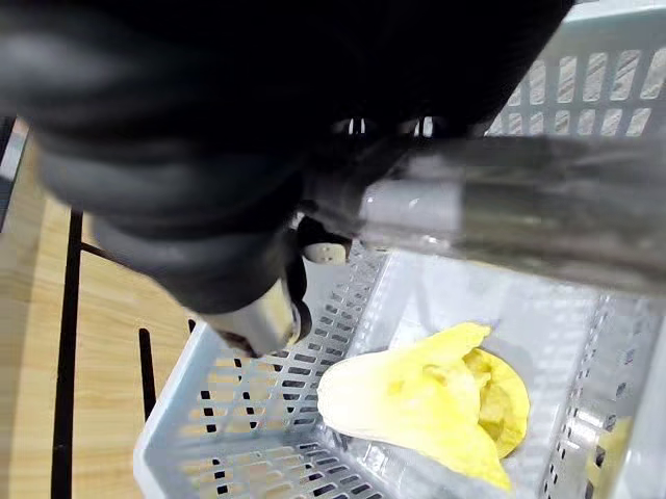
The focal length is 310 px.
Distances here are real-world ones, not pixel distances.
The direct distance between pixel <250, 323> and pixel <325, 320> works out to 24.8 cm.
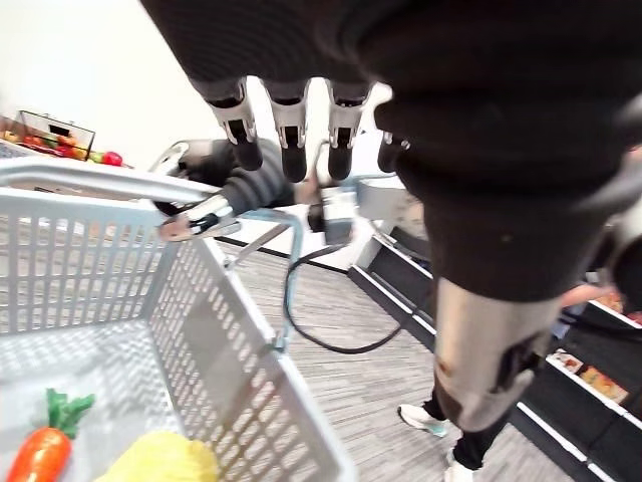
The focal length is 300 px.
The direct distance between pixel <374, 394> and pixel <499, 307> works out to 147.5 cm.
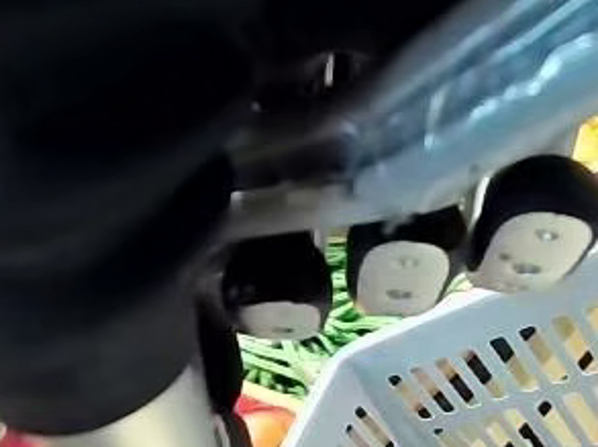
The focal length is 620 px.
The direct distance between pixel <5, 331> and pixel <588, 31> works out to 6.1 cm.
